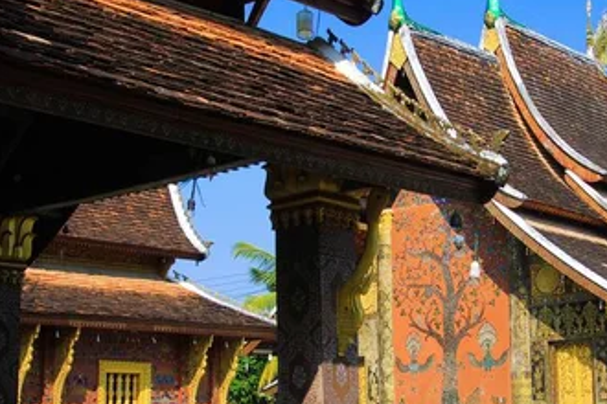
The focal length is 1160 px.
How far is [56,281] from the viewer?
16.9 meters

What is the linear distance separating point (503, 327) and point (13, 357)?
981cm

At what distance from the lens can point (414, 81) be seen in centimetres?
1680

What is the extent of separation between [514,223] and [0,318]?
9.28m

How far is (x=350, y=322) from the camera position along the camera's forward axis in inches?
270

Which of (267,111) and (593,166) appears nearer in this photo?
(267,111)

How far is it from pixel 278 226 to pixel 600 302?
9344 mm

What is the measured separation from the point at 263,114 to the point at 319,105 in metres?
0.76

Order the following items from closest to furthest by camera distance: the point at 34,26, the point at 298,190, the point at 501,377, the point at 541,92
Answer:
the point at 34,26 < the point at 298,190 < the point at 501,377 < the point at 541,92

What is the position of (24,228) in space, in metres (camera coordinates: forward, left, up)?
(8.05, 1.90, -0.18)

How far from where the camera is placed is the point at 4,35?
198 inches

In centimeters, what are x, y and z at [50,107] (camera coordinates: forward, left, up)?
(515, 110, 41)

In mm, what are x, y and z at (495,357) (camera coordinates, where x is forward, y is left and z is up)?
(16362, -2743, -2222)

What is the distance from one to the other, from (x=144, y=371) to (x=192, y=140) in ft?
41.9

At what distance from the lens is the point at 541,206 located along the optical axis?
1624 cm

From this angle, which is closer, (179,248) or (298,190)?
(298,190)

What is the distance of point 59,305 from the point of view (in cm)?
1600

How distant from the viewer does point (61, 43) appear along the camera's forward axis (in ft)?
17.6

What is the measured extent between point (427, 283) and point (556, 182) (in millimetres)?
2512

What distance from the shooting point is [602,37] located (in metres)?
23.1

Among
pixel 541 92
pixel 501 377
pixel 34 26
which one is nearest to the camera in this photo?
pixel 34 26

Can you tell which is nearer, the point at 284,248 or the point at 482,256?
the point at 284,248

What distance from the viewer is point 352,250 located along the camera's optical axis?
23.1ft
